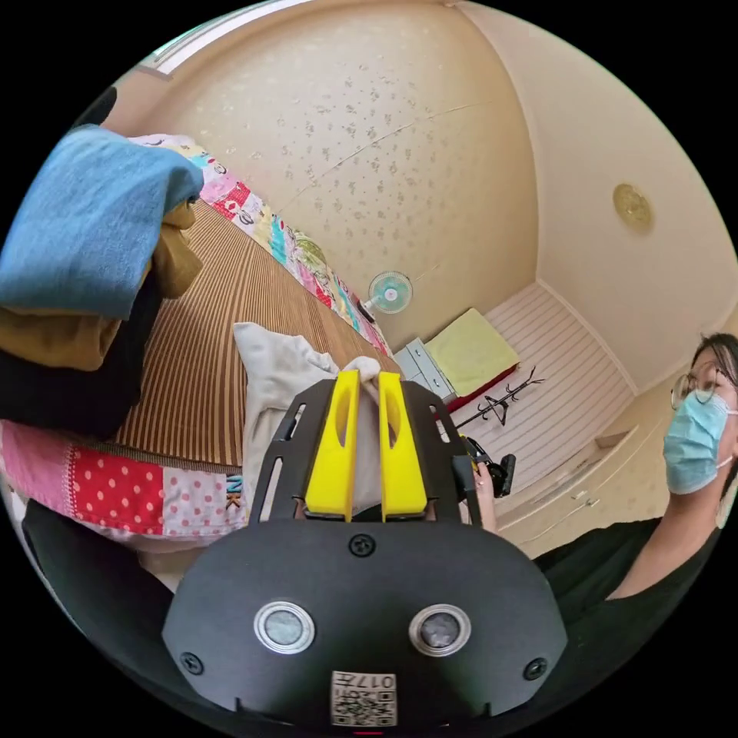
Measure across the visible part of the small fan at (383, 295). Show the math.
Physical size ~ 38.5 cm
Edge pixels: (369, 287), (404, 308)
Apparent size = sqrt((404 - 369)**2 + (308 - 287)**2) = 41 px
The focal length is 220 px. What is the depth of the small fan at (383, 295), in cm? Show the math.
Distance = focal length * physical size / apparent size = 220 * 38.5 / 41 = 206.6 cm
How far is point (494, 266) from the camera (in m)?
2.419
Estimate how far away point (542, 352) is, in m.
2.553
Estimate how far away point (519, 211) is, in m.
1.783
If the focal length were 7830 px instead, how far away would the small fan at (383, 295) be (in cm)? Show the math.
Distance = focal length * physical size / apparent size = 7830 * 38.5 / 41 = 7352.6 cm
